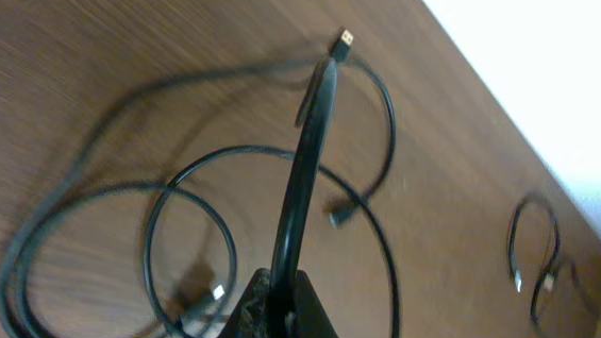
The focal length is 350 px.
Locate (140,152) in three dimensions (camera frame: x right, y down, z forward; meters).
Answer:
(-0.117, -0.012, 0.248)

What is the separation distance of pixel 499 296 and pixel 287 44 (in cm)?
49.2

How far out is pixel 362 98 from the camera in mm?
363

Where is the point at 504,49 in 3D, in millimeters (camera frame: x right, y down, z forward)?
(247, -145, 423)

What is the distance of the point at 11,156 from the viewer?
0.206 meters

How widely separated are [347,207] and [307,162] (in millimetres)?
273

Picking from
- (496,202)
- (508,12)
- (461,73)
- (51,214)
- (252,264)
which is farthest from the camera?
(496,202)

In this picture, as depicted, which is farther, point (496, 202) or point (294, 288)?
point (496, 202)

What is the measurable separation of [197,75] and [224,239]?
0.442ft

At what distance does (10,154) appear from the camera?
0.206 metres

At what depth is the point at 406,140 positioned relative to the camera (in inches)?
15.87

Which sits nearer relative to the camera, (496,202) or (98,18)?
(98,18)

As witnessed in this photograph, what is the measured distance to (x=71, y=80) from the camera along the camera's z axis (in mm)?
222

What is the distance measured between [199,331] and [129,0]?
258 mm

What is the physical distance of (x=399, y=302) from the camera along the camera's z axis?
41.0cm

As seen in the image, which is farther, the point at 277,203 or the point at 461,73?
the point at 461,73

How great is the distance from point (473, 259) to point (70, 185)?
1.615 ft

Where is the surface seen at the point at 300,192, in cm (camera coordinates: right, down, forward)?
(0.0, 0.6, 8.9)

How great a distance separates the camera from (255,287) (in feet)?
0.264

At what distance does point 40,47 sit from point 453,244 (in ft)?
1.575

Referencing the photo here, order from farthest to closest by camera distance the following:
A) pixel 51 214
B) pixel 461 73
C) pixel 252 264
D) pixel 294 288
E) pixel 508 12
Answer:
pixel 461 73, pixel 508 12, pixel 252 264, pixel 51 214, pixel 294 288

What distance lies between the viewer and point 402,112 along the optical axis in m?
0.398

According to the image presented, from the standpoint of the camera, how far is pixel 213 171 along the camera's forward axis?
278mm
